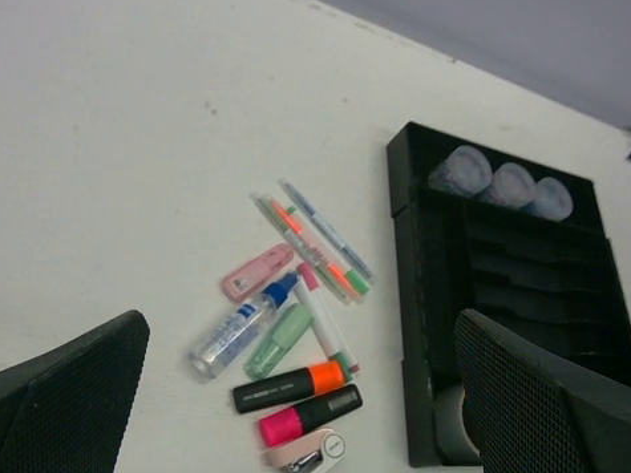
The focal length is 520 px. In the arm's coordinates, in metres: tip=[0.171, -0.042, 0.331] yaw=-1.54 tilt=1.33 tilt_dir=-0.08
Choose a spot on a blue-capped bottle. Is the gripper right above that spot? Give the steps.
Blue-capped bottle: at (254, 314)
Spot straight below the gripper: (143, 460)
Error right in the picture ≈ 0.076 m
Error up in the picture ≈ 0.126 m
Picture right, in the arm's axes = (cos(yaw), sin(yaw)) = (cos(-1.54), sin(-1.54)) = (0.031, -1.000)
Picture up, in the arm's axes = (-sin(yaw), cos(yaw)) = (1.000, 0.031)
Move = error right * picture right + error up * picture up = 0.076 * (0.031, -1.000) + 0.126 * (1.000, 0.031) = (0.128, -0.072) m
Target = tip + move = (0.171, -0.042) + (0.128, -0.072) = (0.299, -0.114) m
Distance to move = sqrt(0.128^2 + (-0.072)^2) = 0.147 m
Lined up (within 0.02 m)? 0.147 >= 0.02, so no
